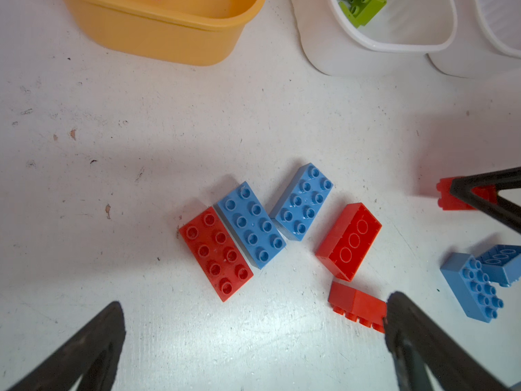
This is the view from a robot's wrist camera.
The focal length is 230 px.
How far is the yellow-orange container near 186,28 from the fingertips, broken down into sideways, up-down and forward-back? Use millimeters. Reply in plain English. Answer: Getting the fingertips onto the yellow-orange container near 186,28 requires moving 32mm left, 107mm up and 131mm forward.
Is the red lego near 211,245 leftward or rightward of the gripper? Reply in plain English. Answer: Relative to my fingers, the red lego near 211,245 is on my left.
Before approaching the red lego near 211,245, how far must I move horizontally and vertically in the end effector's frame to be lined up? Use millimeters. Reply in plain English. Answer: In the tool frame, pointing the fingers straight at the red lego near 211,245 calls for a shift of 17mm left and 34mm down.
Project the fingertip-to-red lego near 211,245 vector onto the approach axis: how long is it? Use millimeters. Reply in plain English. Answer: The forward offset of the red lego near 211,245 from the gripper's fingertips along the tool axis is 83mm.
